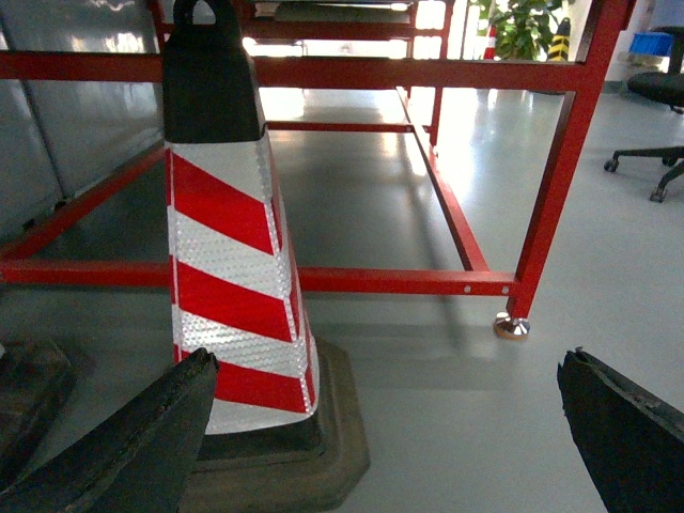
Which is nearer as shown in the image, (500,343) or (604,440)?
(604,440)

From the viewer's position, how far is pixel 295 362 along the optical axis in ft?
1.979

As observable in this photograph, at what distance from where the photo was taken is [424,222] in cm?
144.7

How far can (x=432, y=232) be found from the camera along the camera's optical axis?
138.3cm

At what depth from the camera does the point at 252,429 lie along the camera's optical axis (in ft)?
2.089

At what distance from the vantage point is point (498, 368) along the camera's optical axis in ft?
2.912

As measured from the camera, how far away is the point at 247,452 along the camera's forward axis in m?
0.653

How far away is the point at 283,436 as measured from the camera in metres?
0.656

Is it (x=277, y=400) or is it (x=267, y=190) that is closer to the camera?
(x=267, y=190)

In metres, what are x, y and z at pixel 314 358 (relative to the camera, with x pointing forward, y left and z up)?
(0.734, 0.059, -0.160)

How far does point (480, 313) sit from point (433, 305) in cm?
11.5

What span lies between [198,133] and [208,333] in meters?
0.254

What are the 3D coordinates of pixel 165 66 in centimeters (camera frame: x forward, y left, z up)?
(43.8, 18.9, 20.4)

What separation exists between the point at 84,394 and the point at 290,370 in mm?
474

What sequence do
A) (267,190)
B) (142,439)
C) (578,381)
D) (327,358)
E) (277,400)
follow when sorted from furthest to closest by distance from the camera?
(327,358) > (277,400) > (267,190) > (578,381) > (142,439)

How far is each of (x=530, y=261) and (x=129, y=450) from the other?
0.903 m

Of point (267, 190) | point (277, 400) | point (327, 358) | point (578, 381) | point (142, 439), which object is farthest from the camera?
point (327, 358)

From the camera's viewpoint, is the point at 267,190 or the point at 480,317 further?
the point at 480,317

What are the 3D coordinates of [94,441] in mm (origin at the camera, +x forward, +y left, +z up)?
(70, 42, -29)

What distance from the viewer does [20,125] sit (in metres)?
1.186

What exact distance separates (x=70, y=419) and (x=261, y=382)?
0.421 meters

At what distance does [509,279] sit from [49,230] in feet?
3.720

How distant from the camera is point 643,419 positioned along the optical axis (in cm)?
7.6
